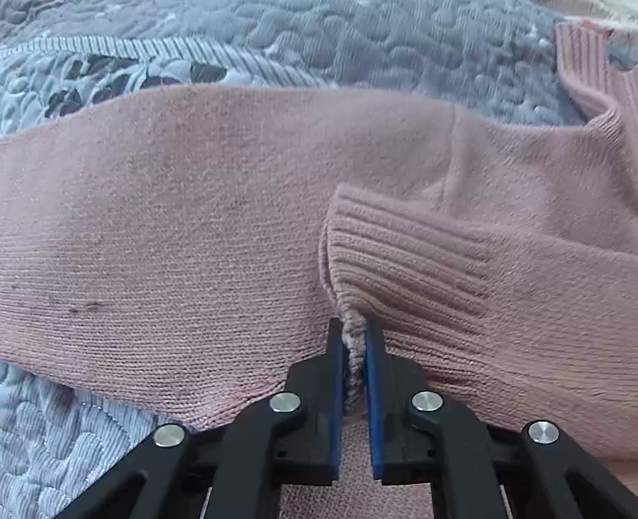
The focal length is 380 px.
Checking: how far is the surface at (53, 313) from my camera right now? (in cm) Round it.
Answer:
13
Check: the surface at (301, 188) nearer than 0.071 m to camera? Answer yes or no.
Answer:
No.
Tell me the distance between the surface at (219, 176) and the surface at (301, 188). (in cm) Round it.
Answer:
4
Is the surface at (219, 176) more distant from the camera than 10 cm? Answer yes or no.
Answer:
Yes.
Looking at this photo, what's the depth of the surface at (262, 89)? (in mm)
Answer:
177
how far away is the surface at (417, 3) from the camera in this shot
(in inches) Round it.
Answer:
8
